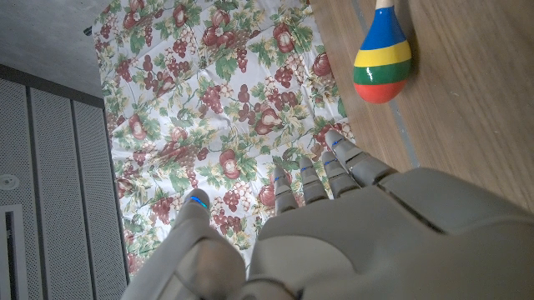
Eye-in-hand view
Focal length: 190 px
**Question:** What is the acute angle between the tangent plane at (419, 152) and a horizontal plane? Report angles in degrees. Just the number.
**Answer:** 0

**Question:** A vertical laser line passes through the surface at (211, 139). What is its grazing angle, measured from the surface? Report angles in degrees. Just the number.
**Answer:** 3

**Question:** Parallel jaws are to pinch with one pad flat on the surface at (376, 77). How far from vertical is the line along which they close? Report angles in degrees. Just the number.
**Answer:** 60

